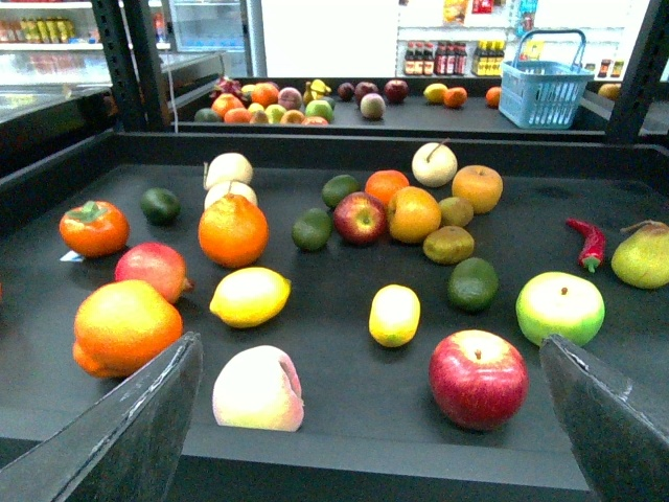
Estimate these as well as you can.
Operator: Need depth of the green apple at (559, 307) from the camera.
A) 43.0 cm
B) 19.6 cm
C) 94.2 cm
Robot: A) 43.0 cm
Operator: Out of the red apple at (478, 378) and the red chili at (591, 241), which is closer in?
A) the red chili
B) the red apple
Robot: B) the red apple
Operator: narrower than 4.6 cm, the red apple at (478, 378)?
A) Yes
B) No
Robot: B) No
Operator: What's the 3D distance the pale peach at (258, 390) to the red apple at (478, 378)?
A) 9.1 cm
B) 17.9 cm
C) 4.6 cm
Robot: B) 17.9 cm
Operator: The black shelf tray at (345, 397) — depth?
A) 24.2 cm
B) 40.8 cm
Robot: B) 40.8 cm
